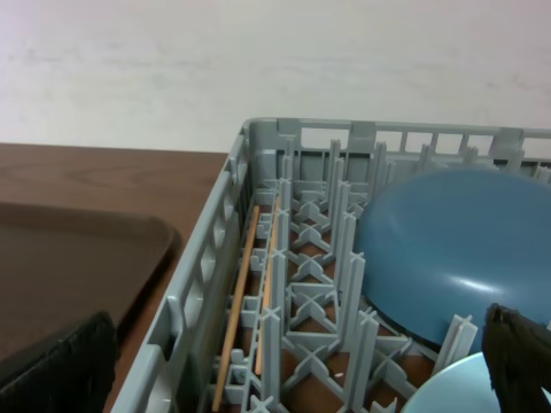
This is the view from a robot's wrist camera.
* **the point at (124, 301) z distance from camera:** 0.329 meters
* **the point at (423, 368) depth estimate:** 0.273 meters
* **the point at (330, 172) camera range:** 0.451 meters
